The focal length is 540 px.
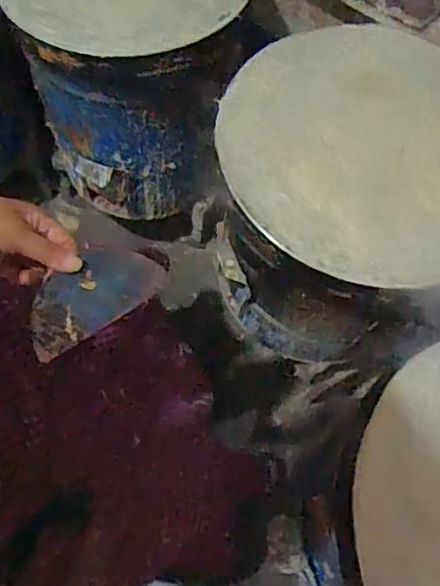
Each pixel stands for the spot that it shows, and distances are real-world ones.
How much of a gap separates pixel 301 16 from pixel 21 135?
61.2 centimetres

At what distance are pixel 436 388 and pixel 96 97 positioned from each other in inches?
23.71

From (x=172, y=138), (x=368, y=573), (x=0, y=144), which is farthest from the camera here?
(x=0, y=144)

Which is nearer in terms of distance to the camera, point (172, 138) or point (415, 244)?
point (415, 244)

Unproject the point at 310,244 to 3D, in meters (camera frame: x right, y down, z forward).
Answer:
(0.100, -0.056, 0.597)

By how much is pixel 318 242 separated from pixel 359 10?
1.630ft

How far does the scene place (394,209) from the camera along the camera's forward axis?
622 millimetres

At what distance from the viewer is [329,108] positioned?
26.55 inches

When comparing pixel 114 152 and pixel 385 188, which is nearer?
pixel 385 188

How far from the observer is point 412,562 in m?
0.513

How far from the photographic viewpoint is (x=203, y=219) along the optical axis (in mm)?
1205

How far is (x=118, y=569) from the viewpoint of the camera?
22.39 inches

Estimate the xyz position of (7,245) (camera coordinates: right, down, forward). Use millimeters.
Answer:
(-178, -41, 448)

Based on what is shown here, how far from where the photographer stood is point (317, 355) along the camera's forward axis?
3.055 feet

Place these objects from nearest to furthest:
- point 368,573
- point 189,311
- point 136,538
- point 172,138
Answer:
point 368,573
point 136,538
point 172,138
point 189,311

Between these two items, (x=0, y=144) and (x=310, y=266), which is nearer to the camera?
(x=310, y=266)

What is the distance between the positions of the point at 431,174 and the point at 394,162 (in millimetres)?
47

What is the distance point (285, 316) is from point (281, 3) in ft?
1.972

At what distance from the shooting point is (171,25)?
71.4cm

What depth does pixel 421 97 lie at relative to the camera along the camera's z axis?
0.686m

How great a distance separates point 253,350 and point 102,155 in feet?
1.862

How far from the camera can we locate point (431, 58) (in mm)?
717

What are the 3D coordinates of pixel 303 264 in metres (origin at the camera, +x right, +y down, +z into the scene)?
(0.093, -0.034, 0.601)
